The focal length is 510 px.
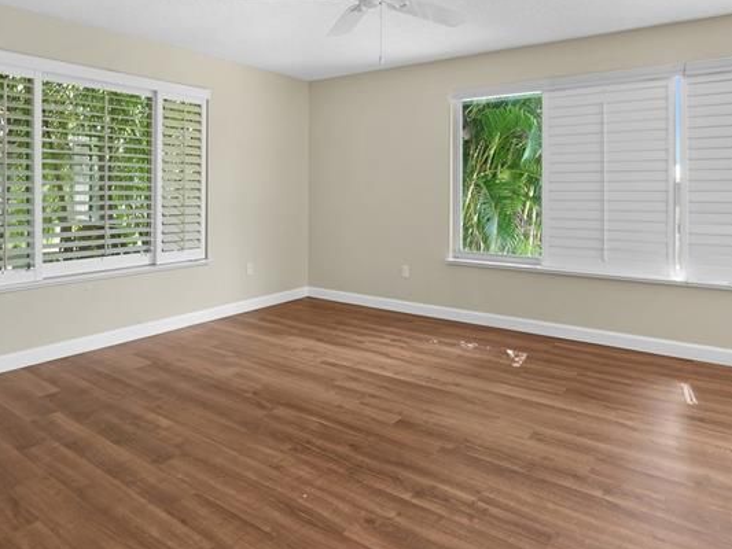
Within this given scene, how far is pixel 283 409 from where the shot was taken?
121 inches

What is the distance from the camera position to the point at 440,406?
10.3 feet

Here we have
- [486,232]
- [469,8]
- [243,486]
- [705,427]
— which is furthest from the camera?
[486,232]

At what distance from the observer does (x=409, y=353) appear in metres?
4.10

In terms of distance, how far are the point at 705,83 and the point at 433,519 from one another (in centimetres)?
360

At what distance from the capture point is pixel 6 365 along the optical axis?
3689 mm

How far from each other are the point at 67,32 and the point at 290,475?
3.58 meters

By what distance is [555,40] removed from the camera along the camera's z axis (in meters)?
4.16

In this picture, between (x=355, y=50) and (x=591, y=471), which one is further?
(x=355, y=50)

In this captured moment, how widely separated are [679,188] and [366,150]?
2.99 meters

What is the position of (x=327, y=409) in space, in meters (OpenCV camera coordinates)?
(-0.22, 0.75, 3.08)

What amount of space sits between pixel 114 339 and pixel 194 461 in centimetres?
223

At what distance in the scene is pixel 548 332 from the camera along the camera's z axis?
4566 mm

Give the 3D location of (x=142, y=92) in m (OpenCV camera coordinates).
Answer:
(-1.91, -1.58, 4.23)

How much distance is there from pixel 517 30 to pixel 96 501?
403 centimetres

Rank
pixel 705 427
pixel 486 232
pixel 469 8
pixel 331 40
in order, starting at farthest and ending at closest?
pixel 486 232 > pixel 331 40 > pixel 469 8 > pixel 705 427

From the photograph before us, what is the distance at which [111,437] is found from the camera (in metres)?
2.75

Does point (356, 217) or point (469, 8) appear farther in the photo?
point (356, 217)

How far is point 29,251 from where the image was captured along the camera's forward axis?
3.72m

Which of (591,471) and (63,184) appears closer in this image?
(591,471)

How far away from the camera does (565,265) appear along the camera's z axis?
175 inches

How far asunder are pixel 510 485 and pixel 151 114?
3.94 m

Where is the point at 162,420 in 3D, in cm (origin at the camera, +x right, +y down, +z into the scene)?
(-111, 77, 294)
